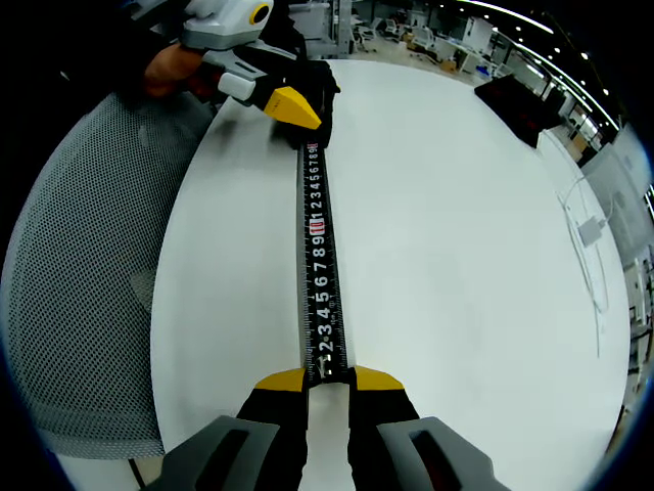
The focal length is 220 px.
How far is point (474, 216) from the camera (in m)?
0.17
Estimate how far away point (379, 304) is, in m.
0.14
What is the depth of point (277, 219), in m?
0.17
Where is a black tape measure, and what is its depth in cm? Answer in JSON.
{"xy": [325, 357], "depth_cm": 10.9}
